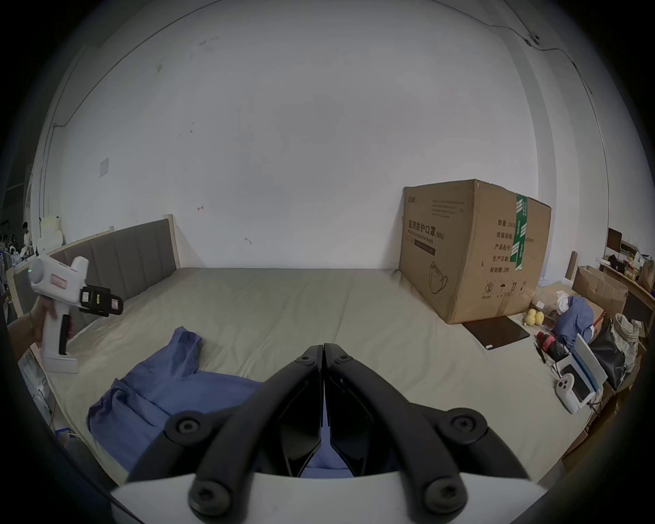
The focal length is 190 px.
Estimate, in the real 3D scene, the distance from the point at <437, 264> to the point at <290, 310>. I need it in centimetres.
About 58.9cm apart.
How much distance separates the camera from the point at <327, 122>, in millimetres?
I'd say 879mm.
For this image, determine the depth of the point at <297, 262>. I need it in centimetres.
About 113.2cm.
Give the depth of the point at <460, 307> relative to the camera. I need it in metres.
Maybe 0.559m.
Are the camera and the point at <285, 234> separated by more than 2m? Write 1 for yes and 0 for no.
0
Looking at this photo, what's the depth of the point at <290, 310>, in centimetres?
68.0cm, roughly.
